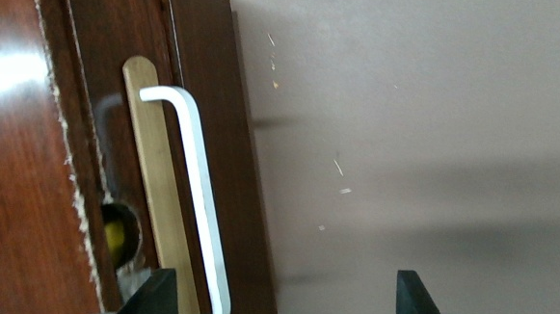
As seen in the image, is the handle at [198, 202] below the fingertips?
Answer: no
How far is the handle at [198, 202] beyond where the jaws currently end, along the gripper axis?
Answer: 7 cm
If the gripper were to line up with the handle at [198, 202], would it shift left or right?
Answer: left
